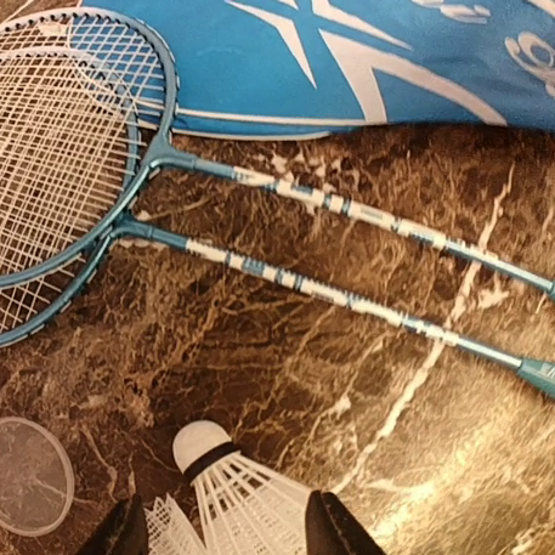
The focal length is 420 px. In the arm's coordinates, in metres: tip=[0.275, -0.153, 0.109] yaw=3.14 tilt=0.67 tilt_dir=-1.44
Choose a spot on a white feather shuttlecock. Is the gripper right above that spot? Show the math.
White feather shuttlecock: pixel (177, 553)
Going straight down, the gripper lands at: (247, 465)
Error right in the image ~ -0.036 m
Error up in the image ~ -0.050 m
Image right, in the arm's axes = (cos(yaw), sin(yaw)) = (cos(3.14), sin(3.14)) = (-1.000, 0.002)
Image up, in the arm's axes = (-sin(yaw), cos(yaw)) = (-0.002, -1.000)
Move = error right * image right + error up * image up = -0.036 * (-1.000, 0.002) + (-0.050) * (-0.002, -1.000) = (0.036, 0.050) m
Target = tip + move = (0.275, -0.153) + (0.036, 0.050) = (0.311, -0.103) m
Distance to move = sqrt(0.036**2 + 0.050**2) = 0.062 m
Lined up (within 0.02 m)? 0.062 >= 0.02, so no
